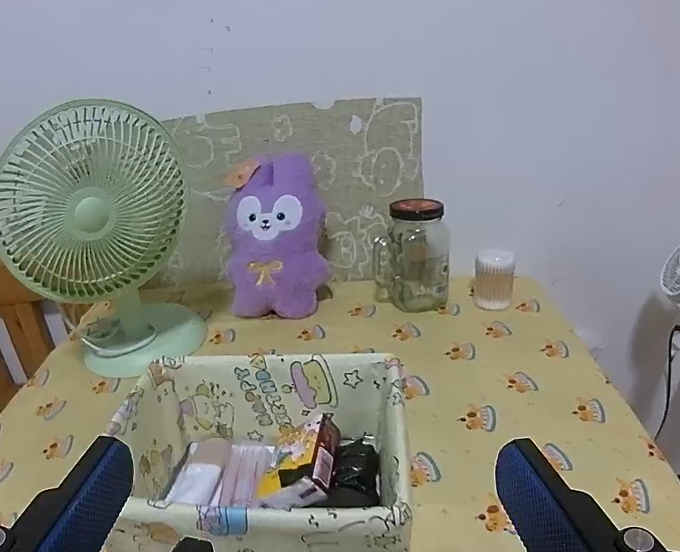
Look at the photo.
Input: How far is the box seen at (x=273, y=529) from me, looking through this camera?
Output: 20.2 cm, roughly.
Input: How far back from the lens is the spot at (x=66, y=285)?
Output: The spot at (x=66, y=285) sits about 41.4 cm away.
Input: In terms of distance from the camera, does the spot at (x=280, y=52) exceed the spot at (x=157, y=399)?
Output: Yep.
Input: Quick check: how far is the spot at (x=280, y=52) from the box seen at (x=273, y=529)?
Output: Looks like 59.8 cm.
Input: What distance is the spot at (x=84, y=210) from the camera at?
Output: Estimated at 38.1 cm.
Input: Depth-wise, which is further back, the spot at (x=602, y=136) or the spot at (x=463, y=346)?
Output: That would be the spot at (x=602, y=136).
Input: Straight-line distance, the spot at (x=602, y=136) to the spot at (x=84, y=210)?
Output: roughly 73.0 cm
